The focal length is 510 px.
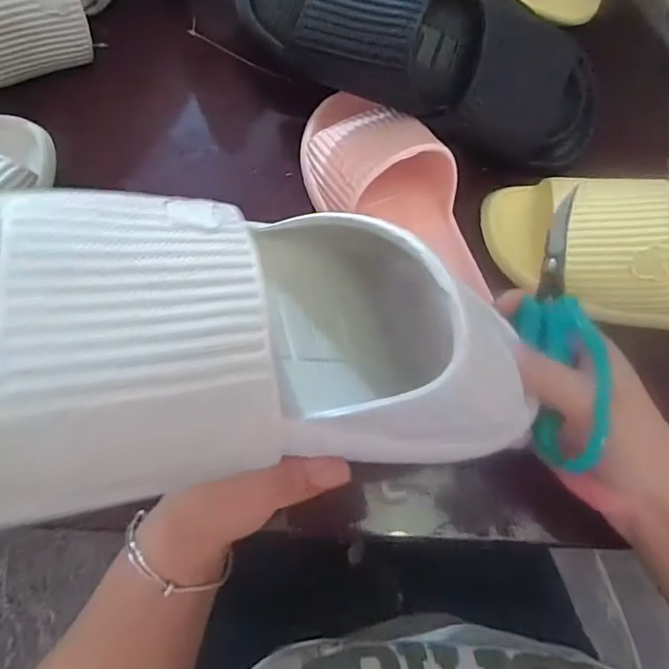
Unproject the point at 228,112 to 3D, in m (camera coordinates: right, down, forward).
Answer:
(-0.126, -0.264, 0.557)

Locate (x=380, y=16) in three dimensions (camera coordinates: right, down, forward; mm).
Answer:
(30, -214, 309)

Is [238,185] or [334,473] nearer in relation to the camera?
[334,473]

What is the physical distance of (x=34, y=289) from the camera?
0.476 feet

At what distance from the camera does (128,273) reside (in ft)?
0.533

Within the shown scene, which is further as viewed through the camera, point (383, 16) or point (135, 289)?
point (383, 16)

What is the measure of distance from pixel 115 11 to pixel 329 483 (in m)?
0.503

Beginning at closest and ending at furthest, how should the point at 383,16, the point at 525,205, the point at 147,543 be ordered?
the point at 147,543, the point at 383,16, the point at 525,205

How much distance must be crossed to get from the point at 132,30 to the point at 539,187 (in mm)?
429

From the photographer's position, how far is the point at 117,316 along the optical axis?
0.511ft

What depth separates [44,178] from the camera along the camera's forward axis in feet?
1.183

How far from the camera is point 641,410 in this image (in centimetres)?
28.7

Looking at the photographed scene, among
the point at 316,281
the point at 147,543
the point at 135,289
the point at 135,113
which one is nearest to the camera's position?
the point at 135,289

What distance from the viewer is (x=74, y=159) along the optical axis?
0.518 meters

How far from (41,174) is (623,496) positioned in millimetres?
421

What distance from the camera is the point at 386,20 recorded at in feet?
1.012

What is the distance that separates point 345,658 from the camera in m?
0.289

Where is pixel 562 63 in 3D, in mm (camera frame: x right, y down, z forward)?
(177, -215, 373)

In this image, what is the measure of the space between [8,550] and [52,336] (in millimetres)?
1051

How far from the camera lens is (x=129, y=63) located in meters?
0.494

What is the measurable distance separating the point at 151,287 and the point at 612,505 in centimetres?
25.7

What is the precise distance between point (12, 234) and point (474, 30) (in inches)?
14.07
